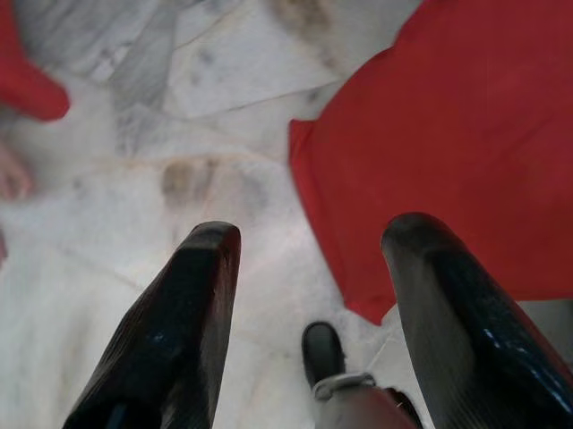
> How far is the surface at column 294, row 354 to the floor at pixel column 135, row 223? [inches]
Best guess: 14.7 inches.
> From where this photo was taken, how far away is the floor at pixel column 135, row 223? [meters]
About 0.678 meters from the camera.
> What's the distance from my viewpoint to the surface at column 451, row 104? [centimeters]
Roughly 39.1 centimeters.
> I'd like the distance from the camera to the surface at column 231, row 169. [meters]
Approximately 0.696 meters.
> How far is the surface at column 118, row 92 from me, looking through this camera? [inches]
I'd estimate 28.5 inches.
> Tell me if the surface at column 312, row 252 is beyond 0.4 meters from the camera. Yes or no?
yes
